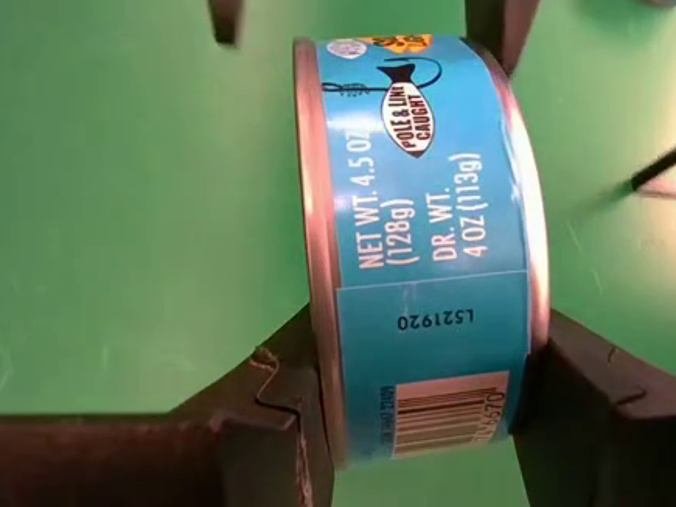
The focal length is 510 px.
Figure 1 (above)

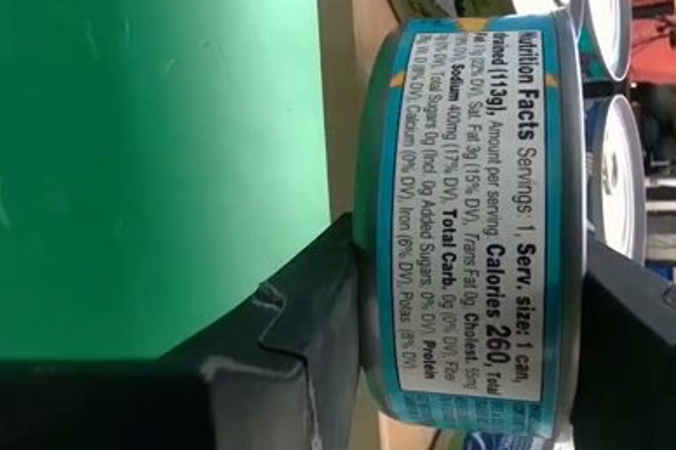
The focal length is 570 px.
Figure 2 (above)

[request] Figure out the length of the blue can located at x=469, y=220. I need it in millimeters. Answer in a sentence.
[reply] Along its longest axis, the blue can located at x=469, y=220 measures 68 mm.
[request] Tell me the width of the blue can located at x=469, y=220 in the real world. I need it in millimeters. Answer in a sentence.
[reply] In reality, the blue can located at x=469, y=220 is 33 mm wide.
